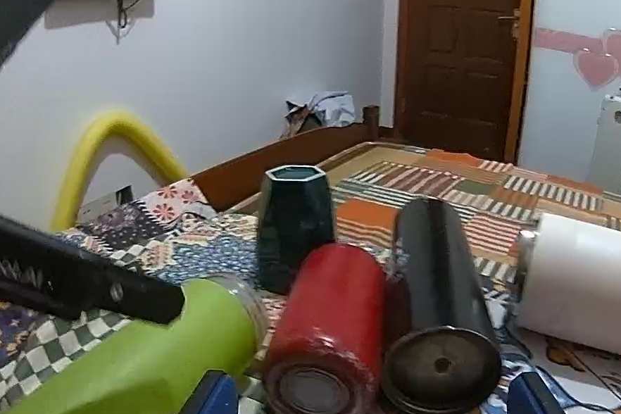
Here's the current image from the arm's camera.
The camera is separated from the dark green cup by 32.2 cm.
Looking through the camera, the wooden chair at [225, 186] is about 91.9 cm away.
